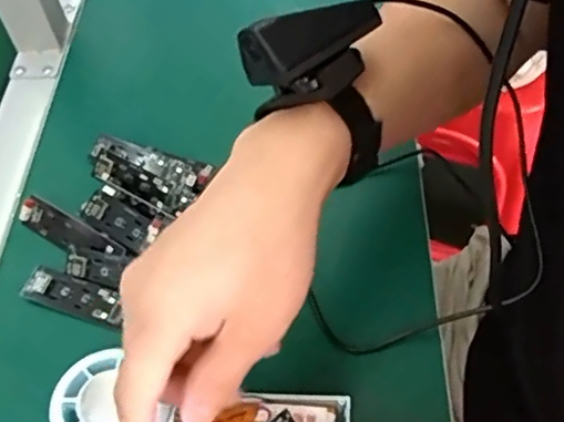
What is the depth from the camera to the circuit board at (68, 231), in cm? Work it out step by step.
Opposite edges: (22, 202), (129, 258)
Actual span across the line of sight ~ 8.2 cm
Apparent span = sqrt((129 - 22)**2 + (258 - 202)**2) = 121 px
Focal length ~ 640 px
Depth = focal length * actual span / apparent span = 640 * 8.2 / 121 = 43.4 cm
